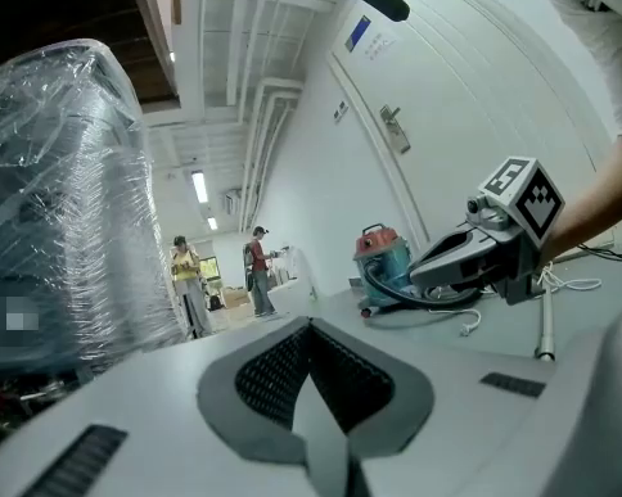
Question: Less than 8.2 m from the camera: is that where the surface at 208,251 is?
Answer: Yes.

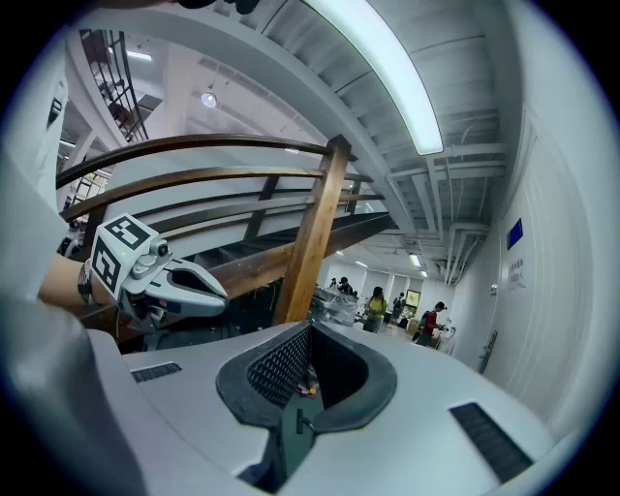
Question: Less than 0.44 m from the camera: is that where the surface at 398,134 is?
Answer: No.

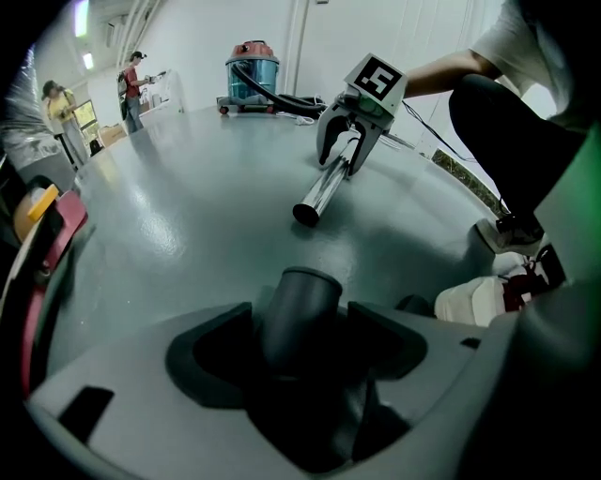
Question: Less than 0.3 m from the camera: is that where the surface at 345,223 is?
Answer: Yes.

